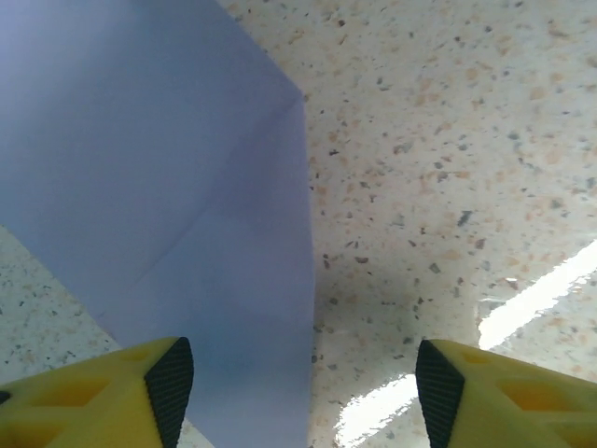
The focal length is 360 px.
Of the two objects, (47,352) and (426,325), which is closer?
(426,325)

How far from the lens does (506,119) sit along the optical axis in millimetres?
106

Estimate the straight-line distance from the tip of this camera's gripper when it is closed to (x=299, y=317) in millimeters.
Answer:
33

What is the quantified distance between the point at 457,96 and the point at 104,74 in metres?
0.123

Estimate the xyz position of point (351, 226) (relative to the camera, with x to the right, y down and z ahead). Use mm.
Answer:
(17, 1, 119)

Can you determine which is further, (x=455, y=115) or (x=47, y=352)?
(x=47, y=352)

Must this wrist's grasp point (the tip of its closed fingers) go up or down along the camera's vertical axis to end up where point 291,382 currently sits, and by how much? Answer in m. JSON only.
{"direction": "down", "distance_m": 0.022}

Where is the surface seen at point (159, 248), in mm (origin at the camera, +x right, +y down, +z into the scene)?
(-51, 9, 135)

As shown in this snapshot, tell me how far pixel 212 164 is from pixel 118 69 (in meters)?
0.051

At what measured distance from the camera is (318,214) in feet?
0.398

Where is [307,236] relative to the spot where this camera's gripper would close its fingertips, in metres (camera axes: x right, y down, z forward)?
(0.002, -0.030, 0.030)

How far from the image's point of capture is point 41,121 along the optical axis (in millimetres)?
141

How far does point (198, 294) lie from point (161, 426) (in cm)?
6.0

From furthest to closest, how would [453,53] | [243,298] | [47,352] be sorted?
[47,352]
[243,298]
[453,53]

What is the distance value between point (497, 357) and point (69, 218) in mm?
152

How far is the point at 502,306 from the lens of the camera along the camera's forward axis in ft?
0.363

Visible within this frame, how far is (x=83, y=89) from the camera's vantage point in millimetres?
135

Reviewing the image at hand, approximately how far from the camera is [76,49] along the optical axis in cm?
13.4

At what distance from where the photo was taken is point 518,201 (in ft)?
0.353

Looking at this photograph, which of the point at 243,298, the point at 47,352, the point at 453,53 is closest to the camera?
the point at 453,53

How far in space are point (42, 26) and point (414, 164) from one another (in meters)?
0.146

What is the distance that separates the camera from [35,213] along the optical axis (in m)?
0.147

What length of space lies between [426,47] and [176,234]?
0.341 ft

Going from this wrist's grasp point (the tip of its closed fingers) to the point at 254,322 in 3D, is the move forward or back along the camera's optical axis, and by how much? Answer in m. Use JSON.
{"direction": "forward", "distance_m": 0.036}

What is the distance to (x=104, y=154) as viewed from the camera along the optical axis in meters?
0.136

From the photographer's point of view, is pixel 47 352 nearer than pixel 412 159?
No

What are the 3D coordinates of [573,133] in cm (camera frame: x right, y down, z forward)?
(7.9, -2.6, 10.3)
